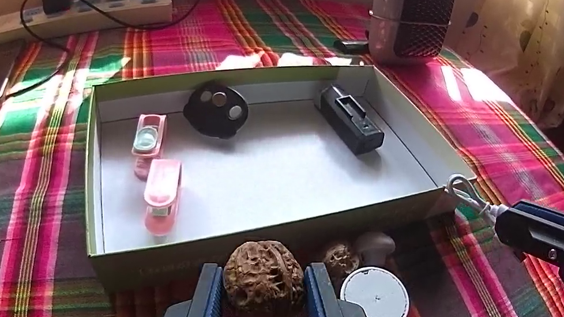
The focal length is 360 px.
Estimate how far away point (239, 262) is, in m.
0.112
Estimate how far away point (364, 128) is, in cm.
25.5
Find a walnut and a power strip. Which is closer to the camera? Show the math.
Walnut: at (263, 279), depth ≈ 10.5 cm
Power strip: at (148, 6), depth ≈ 37.9 cm
Compare the depths: 10.5 < 37.9
Closer to the camera: walnut
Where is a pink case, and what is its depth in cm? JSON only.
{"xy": [161, 191], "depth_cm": 18.3}
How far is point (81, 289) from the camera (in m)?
0.163
